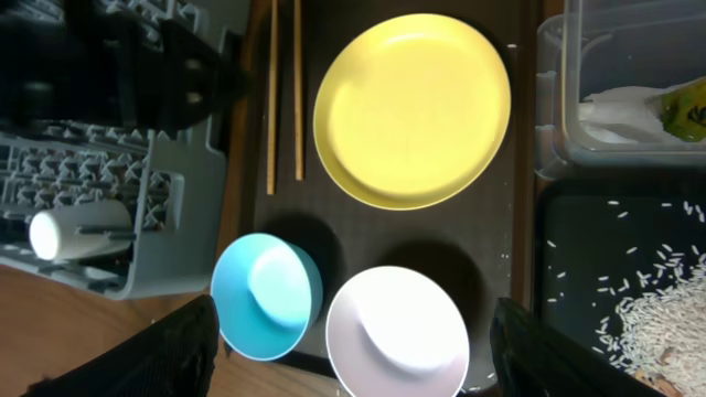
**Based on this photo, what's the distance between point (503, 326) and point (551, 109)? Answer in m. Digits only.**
0.261

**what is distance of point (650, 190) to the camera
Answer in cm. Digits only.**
26.7

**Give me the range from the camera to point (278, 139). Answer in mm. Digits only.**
410

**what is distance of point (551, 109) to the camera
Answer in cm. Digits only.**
29.6

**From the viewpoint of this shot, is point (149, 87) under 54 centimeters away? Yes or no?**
yes

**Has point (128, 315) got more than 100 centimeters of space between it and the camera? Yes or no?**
no

